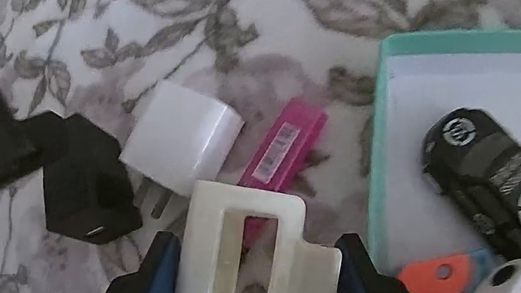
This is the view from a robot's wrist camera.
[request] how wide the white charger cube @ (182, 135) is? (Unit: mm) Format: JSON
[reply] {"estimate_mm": 44}
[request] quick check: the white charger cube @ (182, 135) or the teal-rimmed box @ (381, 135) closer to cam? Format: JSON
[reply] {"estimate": "teal-rimmed box"}
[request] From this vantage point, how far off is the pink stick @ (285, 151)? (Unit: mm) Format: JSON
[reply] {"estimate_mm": 165}
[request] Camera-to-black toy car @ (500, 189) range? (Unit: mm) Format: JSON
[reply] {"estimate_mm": 114}
